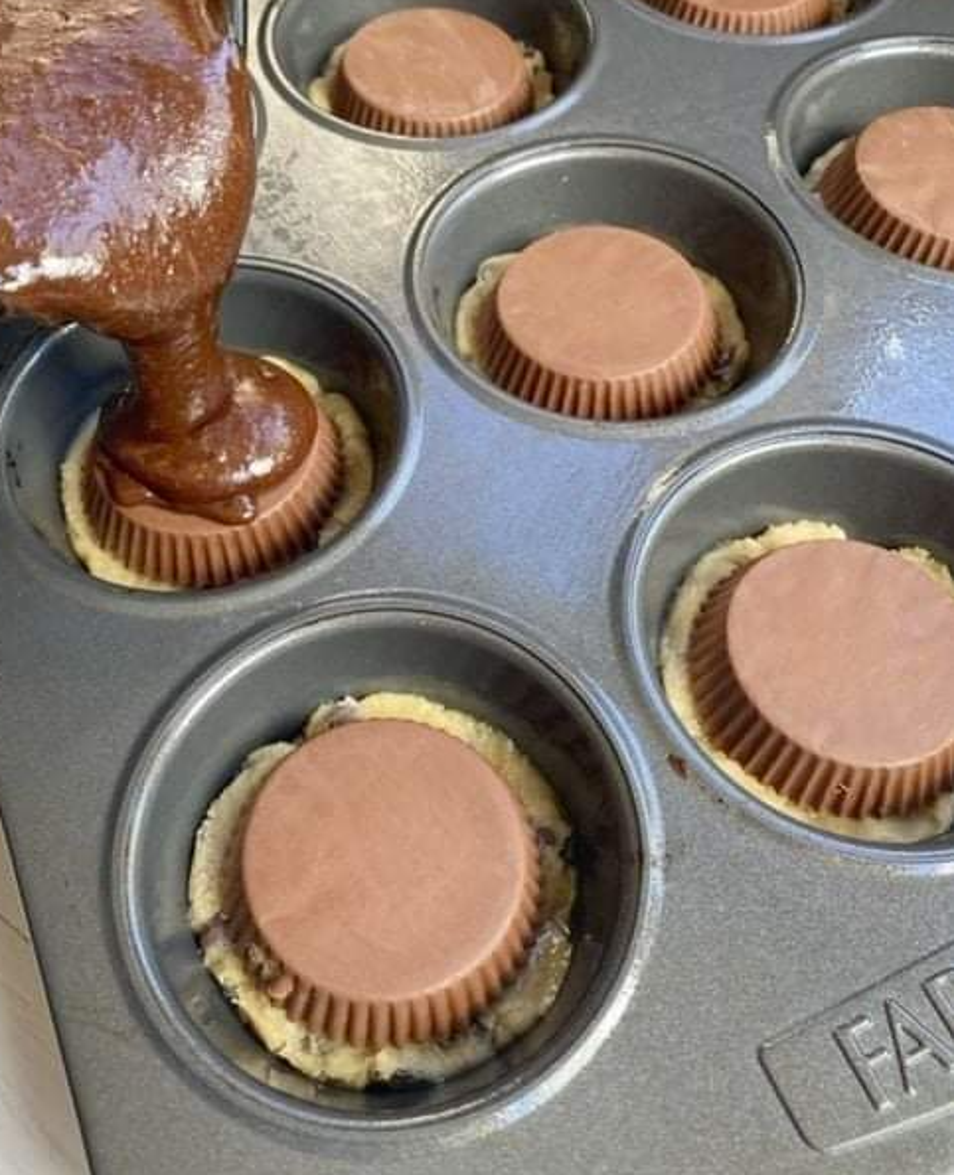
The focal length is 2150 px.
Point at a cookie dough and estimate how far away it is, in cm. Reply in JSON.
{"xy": [407, 1057], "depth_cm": 28.2}
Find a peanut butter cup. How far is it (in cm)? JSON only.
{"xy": [388, 885], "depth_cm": 28.2}
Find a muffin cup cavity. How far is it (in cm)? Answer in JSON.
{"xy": [277, 715], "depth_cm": 31.0}
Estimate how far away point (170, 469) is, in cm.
30.7
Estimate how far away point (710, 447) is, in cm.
32.1
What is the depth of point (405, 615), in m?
0.30
